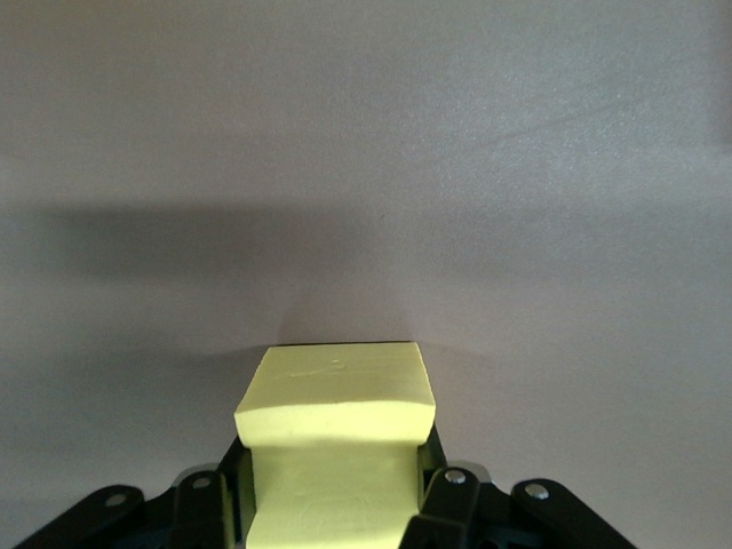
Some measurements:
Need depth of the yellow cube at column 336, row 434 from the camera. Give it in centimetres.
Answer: 13.1 centimetres
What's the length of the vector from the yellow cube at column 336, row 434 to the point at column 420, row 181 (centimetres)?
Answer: 10.0 centimetres
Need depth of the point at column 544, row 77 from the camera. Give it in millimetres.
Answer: 170 millimetres
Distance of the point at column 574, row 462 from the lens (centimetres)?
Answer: 20.1 centimetres
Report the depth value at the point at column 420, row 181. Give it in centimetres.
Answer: 17.6 centimetres
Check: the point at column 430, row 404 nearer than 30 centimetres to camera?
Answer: yep
